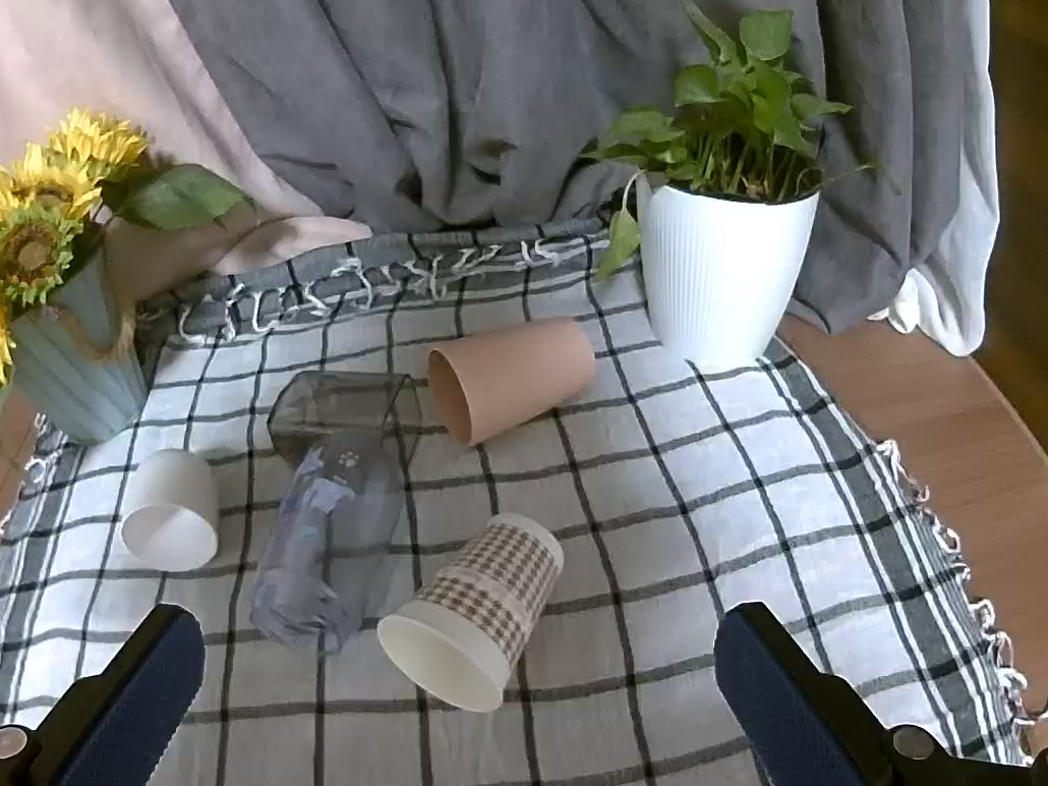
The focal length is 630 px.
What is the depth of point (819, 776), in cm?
6.6
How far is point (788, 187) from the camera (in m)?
0.385
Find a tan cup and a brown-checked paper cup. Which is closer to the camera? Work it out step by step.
Tan cup: pixel (502, 379), depth ≈ 41.4 cm
Brown-checked paper cup: pixel (457, 636), depth ≈ 27.7 cm
Comparison: 27.7 < 41.4
Closer: brown-checked paper cup
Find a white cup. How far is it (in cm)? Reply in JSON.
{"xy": [169, 517], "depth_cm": 37.3}
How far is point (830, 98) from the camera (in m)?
0.394
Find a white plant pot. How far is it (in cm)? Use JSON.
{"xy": [716, 260], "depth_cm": 39.5}
